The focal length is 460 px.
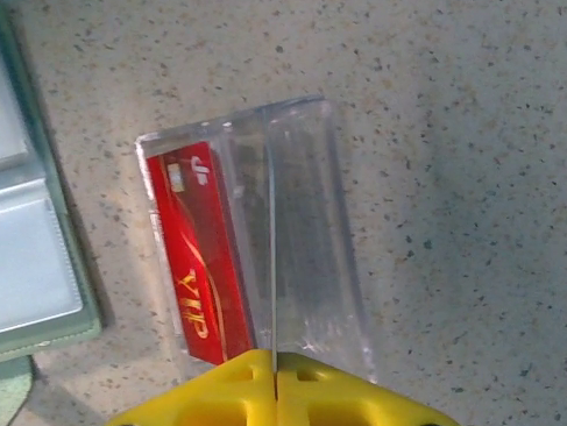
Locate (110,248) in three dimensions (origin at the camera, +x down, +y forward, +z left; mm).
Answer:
(16, 208, 80)

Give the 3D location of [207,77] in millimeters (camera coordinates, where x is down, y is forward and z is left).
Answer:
(-60, 200, 33)

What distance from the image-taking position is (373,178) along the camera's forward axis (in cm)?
20.6

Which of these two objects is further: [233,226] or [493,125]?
[493,125]

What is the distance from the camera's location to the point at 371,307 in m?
0.213

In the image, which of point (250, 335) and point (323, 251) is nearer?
point (250, 335)

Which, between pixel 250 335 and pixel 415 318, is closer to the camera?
pixel 250 335

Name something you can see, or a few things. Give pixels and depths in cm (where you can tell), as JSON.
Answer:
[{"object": "clear case", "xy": [310, 225]}, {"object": "red card", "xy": [202, 254], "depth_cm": 17.3}]

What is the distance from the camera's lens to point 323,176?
0.205 metres

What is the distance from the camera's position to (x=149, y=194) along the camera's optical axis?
20.5 centimetres

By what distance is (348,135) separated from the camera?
0.203 metres

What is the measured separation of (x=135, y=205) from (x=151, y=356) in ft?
0.237

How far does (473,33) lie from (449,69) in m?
0.018

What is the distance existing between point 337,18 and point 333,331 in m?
0.141

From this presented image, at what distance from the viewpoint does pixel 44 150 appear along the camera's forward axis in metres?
0.200

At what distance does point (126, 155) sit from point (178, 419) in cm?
15.8

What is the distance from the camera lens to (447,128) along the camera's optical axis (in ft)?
0.668

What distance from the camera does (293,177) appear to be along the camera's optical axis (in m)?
0.205
